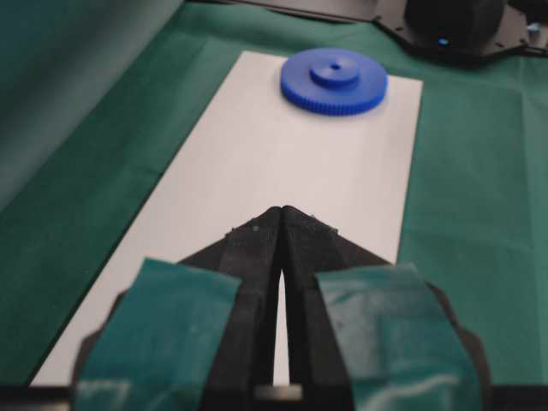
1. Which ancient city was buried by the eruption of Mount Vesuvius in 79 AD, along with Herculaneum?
Pompeii
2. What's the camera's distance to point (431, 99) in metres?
0.593m
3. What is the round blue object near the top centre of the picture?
A toothed gear
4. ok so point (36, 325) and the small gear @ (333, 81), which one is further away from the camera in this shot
The small gear @ (333, 81)
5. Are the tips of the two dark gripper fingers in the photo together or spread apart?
Together
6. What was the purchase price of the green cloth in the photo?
The photo cannot tell
